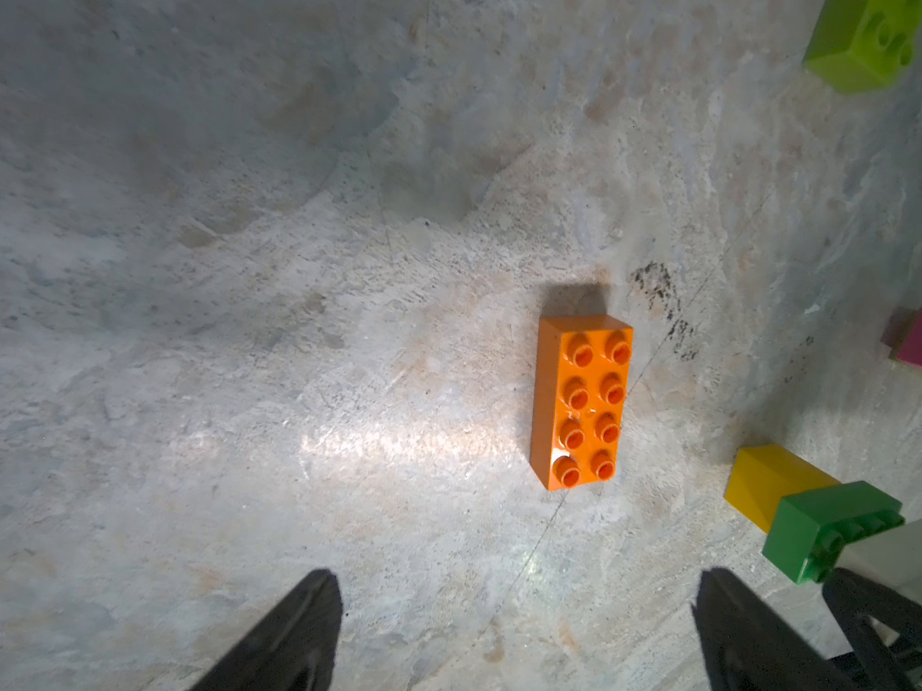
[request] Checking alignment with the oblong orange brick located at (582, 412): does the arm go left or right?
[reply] Right.
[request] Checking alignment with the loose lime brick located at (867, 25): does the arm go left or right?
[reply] Right.
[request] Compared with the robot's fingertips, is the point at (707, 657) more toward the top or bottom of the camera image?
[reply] Bottom.
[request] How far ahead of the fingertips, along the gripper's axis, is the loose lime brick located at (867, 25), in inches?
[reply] 5.2 in.
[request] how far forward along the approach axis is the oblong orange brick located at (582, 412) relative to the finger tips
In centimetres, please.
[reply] 7.0 cm.
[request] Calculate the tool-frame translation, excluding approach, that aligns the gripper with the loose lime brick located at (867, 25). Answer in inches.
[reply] Right: 5.2 in; up: 4.7 in.
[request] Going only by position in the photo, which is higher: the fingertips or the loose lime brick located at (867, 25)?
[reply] The loose lime brick located at (867, 25).
